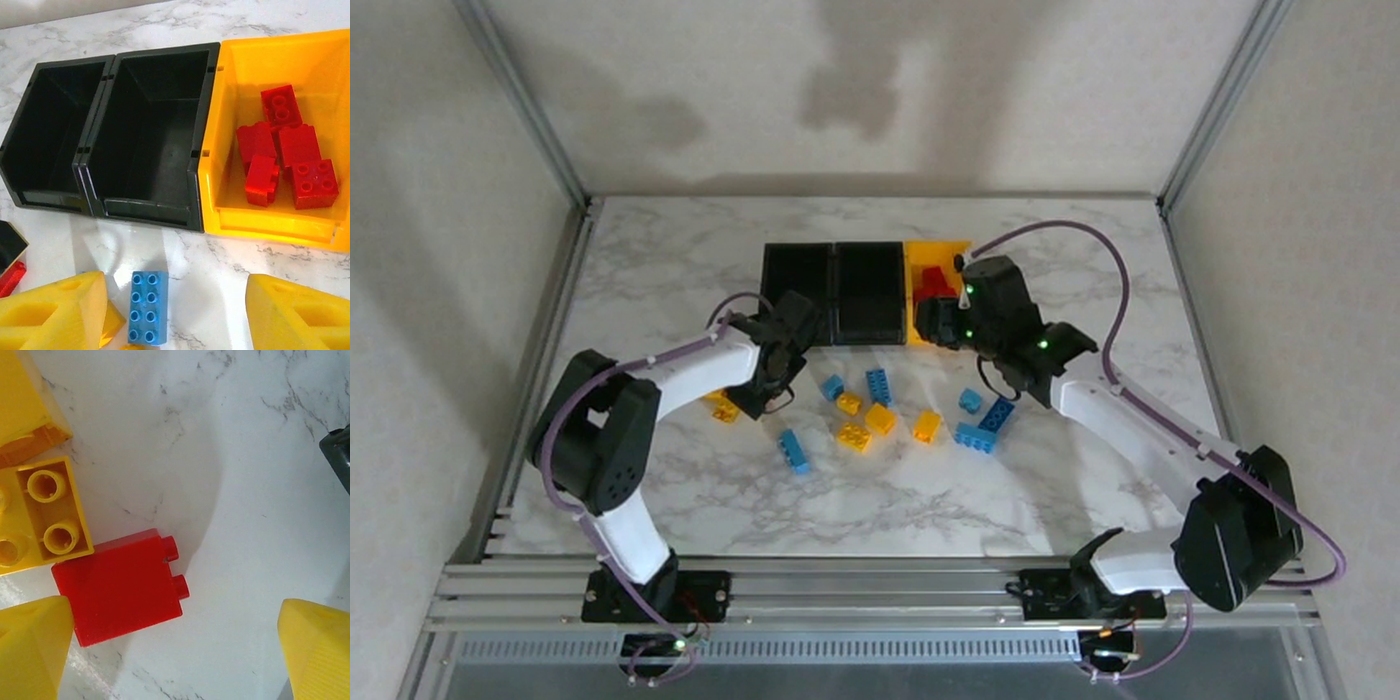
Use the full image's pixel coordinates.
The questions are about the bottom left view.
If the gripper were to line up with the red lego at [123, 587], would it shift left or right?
Left.

